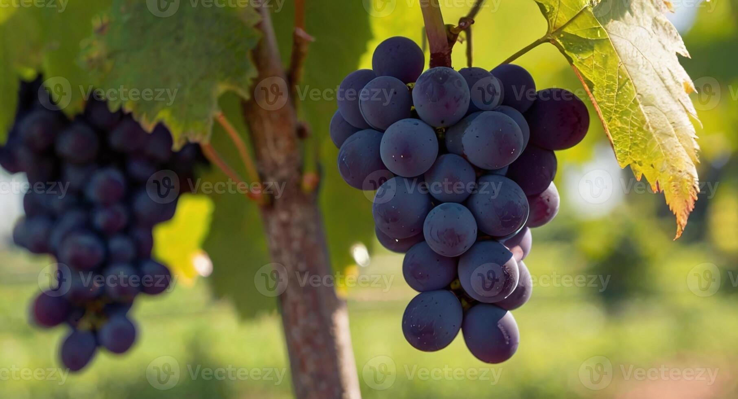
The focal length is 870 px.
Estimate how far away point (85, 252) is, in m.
0.42
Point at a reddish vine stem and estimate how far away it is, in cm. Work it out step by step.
Position in the image: (240, 149)
Edges: (220, 112), (260, 185)
Size in pixels = √((260 - 220)² + (185 - 112)²) = 83 px
True size ≈ 3.5 cm
Depth = focal length × true size / size in pixels = 870 × 3.5 / 83 = 36.7 cm
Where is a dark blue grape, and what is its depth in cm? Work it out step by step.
Position in the image: (488, 271)
Edges: (475, 243), (500, 300)
Size in pixels = √((500 - 475)² + (300 - 243)²) = 62 px
True size ≈ 1.8 cm
Depth = focal length × true size / size in pixels = 870 × 1.8 / 62 = 25.3 cm
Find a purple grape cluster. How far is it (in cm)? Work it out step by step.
Position in the image: (456, 185)
Edges: (412, 41), (489, 362)
Size in pixels = √((489 - 412)² + (362 - 41)²) = 330 px
True size ≈ 10.0 cm
Depth = focal length × true size / size in pixels = 870 × 10.0 / 330 = 26.4 cm
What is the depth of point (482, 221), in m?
0.26
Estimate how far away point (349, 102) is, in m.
0.28
